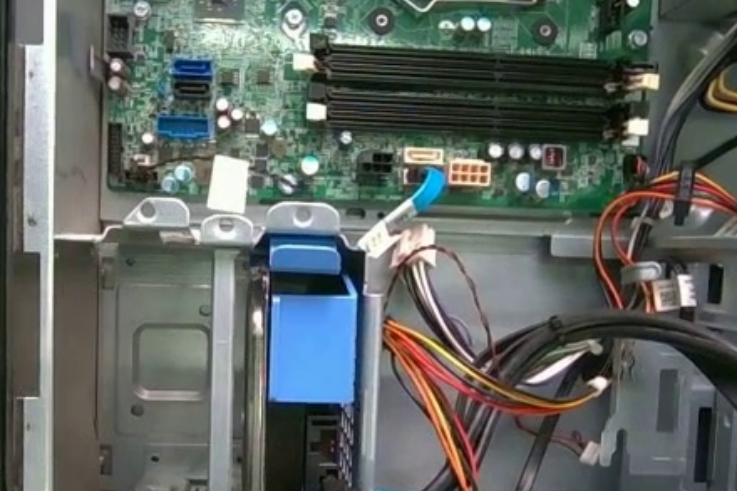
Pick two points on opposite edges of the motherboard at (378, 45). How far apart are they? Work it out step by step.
Actual size ≈ 24.5 cm
Endpoints: (104, 45), (647, 45)
Size in the image = 647 - 104 = 543 px
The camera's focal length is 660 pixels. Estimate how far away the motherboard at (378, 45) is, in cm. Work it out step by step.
Distance from the camera = focal length × actual size / size in the image = 660 × 24.5 / 543 = 29.8 cm
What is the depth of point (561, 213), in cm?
31.4
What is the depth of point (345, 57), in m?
0.291
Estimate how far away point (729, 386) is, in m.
0.223
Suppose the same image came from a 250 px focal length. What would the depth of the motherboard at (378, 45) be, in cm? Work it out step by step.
Distance from the camera = focal length × actual size / size in the image = 250 × 24.5 / 543 = 11.3 cm
